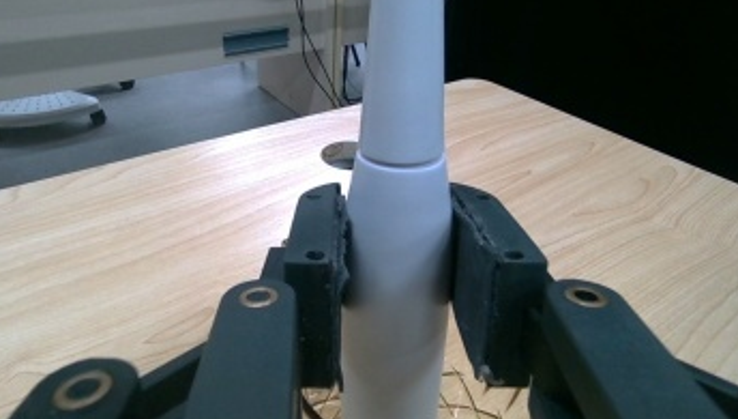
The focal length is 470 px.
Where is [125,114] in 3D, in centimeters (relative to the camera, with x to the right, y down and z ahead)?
(-88.8, -34.4, 164.0)

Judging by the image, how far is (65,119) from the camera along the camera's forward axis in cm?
146.4

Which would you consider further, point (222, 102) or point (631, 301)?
point (222, 102)

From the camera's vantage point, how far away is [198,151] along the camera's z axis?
1.239 ft

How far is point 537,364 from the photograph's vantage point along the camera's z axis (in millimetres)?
77

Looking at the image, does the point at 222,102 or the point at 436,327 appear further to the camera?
the point at 222,102

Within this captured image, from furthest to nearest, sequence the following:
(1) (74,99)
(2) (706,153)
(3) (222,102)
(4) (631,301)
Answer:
(3) (222,102), (1) (74,99), (2) (706,153), (4) (631,301)

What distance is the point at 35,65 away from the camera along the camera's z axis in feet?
3.410

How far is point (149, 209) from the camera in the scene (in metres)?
0.309

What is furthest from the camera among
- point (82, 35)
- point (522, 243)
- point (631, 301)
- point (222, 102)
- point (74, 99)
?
point (222, 102)

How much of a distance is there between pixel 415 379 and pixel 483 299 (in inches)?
1.30

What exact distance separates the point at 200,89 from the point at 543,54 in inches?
51.97

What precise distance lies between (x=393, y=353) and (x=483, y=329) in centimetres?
2.5

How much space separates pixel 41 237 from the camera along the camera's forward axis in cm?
27.9

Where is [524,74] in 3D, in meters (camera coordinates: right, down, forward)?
(0.414, -0.362, 1.256)

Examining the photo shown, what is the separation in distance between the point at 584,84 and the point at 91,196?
43.57 inches

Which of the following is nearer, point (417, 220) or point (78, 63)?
point (417, 220)

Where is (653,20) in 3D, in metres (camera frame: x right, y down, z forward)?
(0.574, -0.383, 0.957)

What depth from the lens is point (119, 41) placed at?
3.667ft

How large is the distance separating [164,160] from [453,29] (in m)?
1.129

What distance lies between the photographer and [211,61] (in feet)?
4.217

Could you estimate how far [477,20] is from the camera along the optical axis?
1.297m

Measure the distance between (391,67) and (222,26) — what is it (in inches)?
52.03
